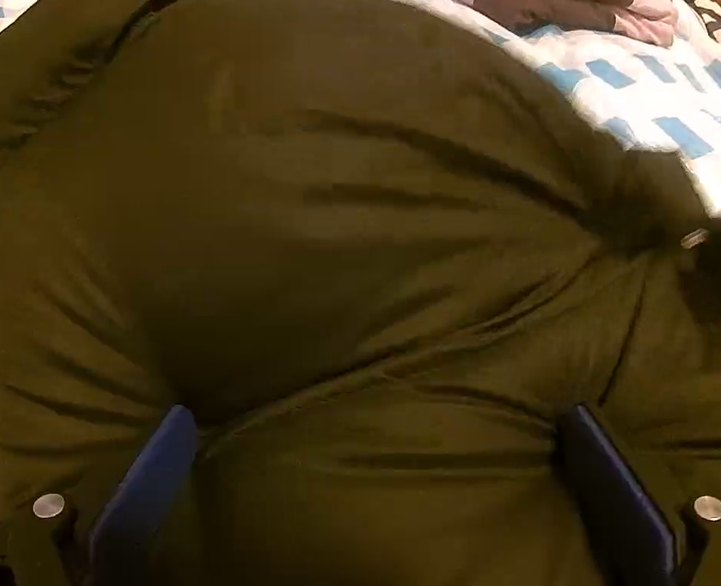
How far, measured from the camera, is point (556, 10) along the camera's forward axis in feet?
1.489

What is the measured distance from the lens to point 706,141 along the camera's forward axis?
1.271ft

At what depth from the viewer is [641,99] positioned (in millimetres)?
404

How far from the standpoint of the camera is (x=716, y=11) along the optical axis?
62.0cm

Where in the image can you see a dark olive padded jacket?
(319, 236)

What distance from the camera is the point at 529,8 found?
0.453 metres

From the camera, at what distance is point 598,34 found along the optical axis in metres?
0.472

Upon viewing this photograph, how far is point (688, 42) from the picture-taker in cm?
51.6

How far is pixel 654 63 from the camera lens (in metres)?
0.460
